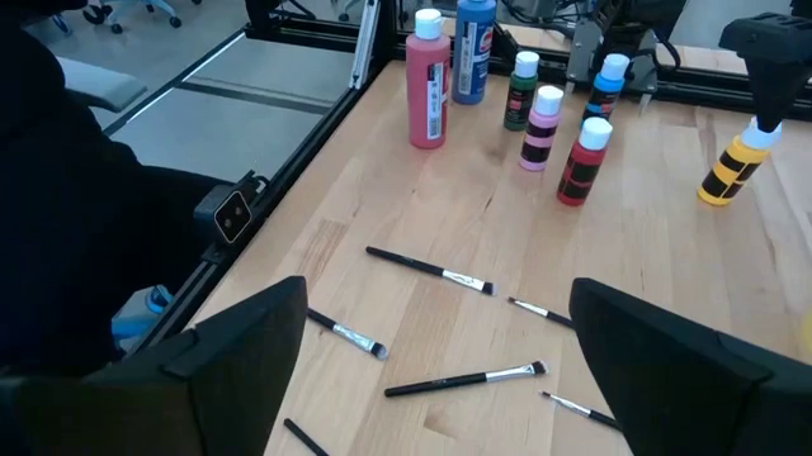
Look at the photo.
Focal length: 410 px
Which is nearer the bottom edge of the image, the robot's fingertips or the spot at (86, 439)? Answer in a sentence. The spot at (86, 439) is nearer the bottom of the image than the robot's fingertips.
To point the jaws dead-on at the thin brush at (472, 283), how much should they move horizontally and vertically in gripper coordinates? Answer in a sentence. To center the thin brush at (472, 283) on the tool axis, the gripper moves 5.5 centimeters right and 13.7 centimeters down.
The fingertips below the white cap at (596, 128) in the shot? Yes.
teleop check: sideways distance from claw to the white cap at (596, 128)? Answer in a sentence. The lateral offset of the white cap at (596, 128) from the gripper fingertips is 17.7 centimeters right.
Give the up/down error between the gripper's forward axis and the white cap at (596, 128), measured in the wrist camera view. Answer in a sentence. Viewed through the wrist-mounted camera, the white cap at (596, 128) is displaced vertically from the gripper's boresight by 0.3 centimeters up.
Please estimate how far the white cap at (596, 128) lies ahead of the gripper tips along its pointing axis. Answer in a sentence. The remaining forward travel before the fingers are even with the white cap at (596, 128) is 31.3 centimeters.
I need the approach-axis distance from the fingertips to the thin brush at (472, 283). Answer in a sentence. Projected onto the approach axis, the distance from the fingertips to the thin brush at (472, 283) comes to 25.8 centimeters.
